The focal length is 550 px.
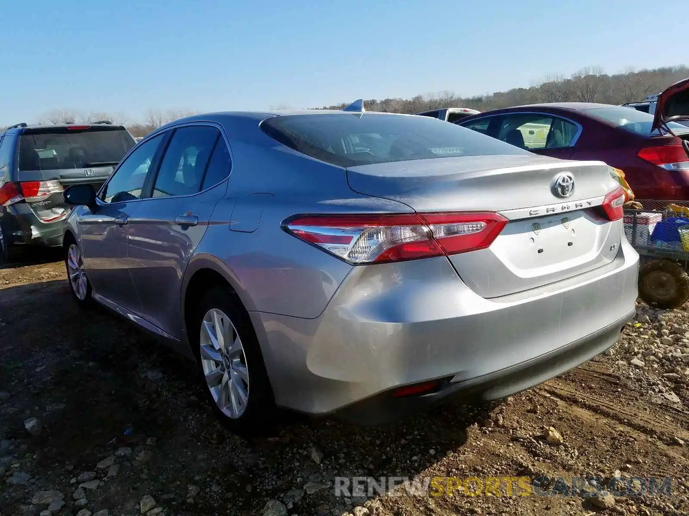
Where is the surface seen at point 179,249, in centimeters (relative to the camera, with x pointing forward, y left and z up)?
(292, 88, 5)

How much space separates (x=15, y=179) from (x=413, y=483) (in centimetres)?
631

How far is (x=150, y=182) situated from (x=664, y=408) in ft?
10.7

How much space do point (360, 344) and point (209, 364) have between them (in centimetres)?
120

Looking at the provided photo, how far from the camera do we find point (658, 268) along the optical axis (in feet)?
13.8

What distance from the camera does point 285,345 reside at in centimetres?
220

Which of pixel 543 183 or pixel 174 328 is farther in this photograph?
pixel 174 328

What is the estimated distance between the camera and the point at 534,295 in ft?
7.13

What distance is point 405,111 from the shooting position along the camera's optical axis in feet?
139

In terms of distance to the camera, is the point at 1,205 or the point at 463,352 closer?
the point at 463,352

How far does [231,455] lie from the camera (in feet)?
8.55

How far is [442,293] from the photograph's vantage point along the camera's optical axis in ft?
6.54

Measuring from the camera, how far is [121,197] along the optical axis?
3.88 meters

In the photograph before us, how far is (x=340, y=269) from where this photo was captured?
78.4 inches

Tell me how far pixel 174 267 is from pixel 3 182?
17.3 ft

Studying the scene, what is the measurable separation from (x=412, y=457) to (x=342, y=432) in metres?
0.40

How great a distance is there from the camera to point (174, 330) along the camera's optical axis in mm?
3168

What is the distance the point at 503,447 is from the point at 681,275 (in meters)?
2.48

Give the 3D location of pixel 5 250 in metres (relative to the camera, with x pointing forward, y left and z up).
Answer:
(7.26, 4.50, 0.10)

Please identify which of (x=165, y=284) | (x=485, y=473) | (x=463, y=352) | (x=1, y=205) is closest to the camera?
(x=463, y=352)

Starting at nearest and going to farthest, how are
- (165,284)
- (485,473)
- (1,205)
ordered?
(485,473) < (165,284) < (1,205)

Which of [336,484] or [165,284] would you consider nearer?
[336,484]

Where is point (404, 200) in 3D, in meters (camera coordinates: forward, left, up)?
(2.02, -0.22, 0.21)
